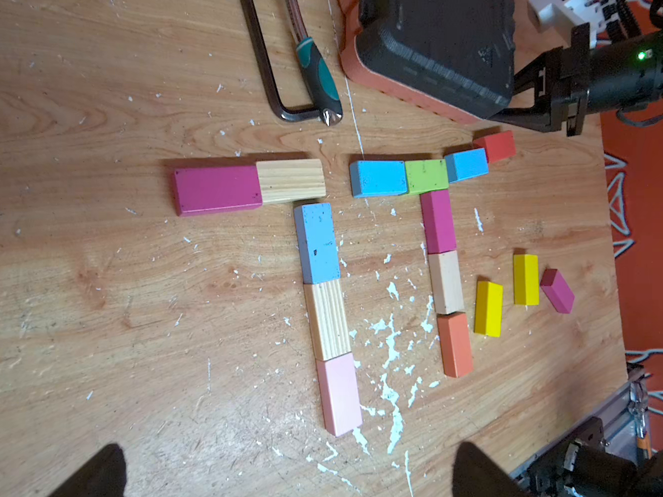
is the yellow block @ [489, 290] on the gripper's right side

Yes.

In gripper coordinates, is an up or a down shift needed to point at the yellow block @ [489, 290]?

Down.

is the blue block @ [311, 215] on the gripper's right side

Yes.

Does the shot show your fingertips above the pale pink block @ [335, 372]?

No.

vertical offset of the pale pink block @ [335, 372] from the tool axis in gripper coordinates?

Down: 11.0 cm.

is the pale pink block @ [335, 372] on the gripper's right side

Yes.

